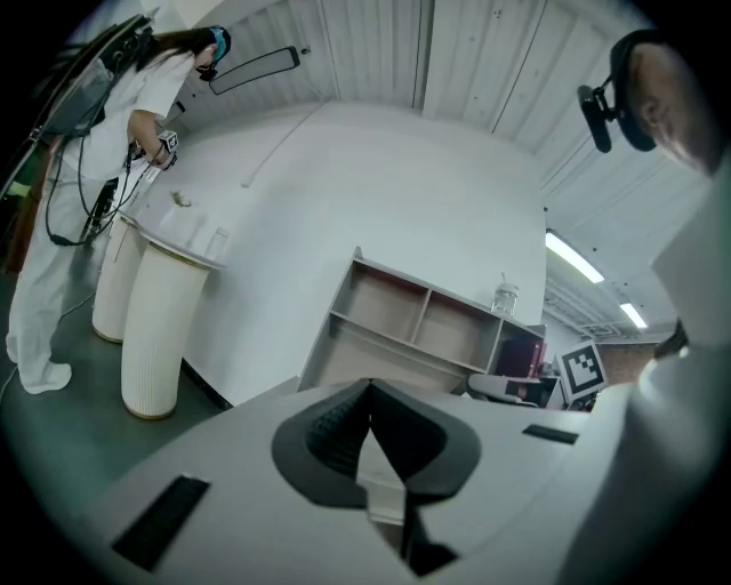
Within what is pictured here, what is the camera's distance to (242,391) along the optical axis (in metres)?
0.69

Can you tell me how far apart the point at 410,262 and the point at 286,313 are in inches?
24.43

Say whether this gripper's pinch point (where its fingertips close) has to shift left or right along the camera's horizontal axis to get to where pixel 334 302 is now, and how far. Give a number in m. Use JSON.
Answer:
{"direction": "left", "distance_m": 0.126}

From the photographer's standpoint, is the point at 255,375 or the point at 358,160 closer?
the point at 255,375

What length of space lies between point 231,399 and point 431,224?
1.38 meters

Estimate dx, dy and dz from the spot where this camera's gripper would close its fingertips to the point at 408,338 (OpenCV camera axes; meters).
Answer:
(0.149, 0.118, 0.519)

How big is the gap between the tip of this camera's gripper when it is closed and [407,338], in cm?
56.7

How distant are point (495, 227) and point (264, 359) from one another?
4.424 feet

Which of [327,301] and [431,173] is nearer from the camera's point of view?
[327,301]

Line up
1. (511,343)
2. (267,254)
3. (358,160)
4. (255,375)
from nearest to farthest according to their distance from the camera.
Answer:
(511,343), (255,375), (267,254), (358,160)

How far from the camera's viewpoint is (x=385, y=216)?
2.682 ft

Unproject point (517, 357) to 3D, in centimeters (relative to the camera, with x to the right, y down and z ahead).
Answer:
(61.5, 26.0, 54.5)

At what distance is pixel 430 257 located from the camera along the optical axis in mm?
758

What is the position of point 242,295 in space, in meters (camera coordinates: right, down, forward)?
(-0.652, 0.011, 0.795)

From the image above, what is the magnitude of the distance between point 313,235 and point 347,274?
343 millimetres

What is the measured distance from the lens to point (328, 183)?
89.3 cm

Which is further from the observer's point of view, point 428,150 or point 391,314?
point 428,150

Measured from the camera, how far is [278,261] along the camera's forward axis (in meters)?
0.81

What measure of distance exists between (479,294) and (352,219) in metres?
0.70

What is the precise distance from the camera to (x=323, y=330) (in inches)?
24.14

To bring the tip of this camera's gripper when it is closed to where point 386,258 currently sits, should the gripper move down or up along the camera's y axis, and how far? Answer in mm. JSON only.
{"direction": "up", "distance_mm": 211}

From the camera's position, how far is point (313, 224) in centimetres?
84.1

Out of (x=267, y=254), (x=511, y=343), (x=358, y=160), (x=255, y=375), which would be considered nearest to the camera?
(x=511, y=343)

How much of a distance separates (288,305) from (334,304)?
0.933 feet

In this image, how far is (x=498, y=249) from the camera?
0.74m

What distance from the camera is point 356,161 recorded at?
916 mm

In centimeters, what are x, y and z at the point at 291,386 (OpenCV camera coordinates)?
(-28.5, 35.7, 58.1)
